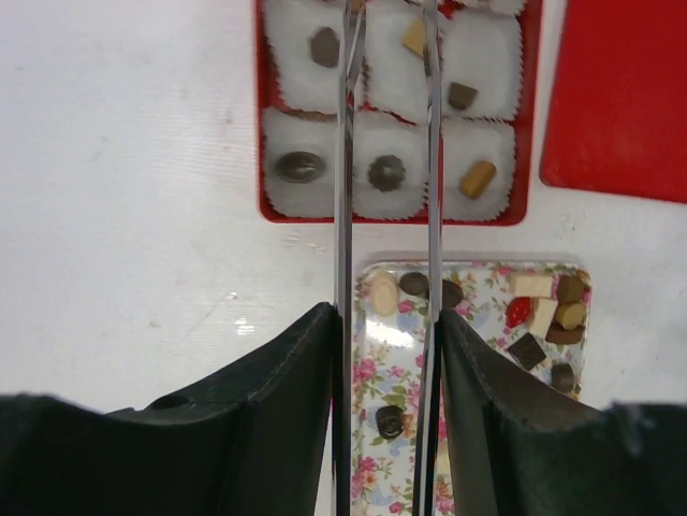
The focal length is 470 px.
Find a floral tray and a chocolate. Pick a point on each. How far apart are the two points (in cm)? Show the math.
Floral tray: at (388, 338), depth ≈ 41.7 cm
Chocolate: at (300, 166), depth ≈ 36.3 cm
Gap in the image plane ≈ 15.7 cm
Depth gap = 41.7 − 36.3 = 5.4 cm
Distance = √(gap in the image plane² + depth gap²) = √(15.7² + 5.4²) = 16.6 cm
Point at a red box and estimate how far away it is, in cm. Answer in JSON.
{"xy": [264, 67], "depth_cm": 34.8}
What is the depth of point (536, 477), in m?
0.049
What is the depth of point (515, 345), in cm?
42.7
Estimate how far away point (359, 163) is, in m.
0.369
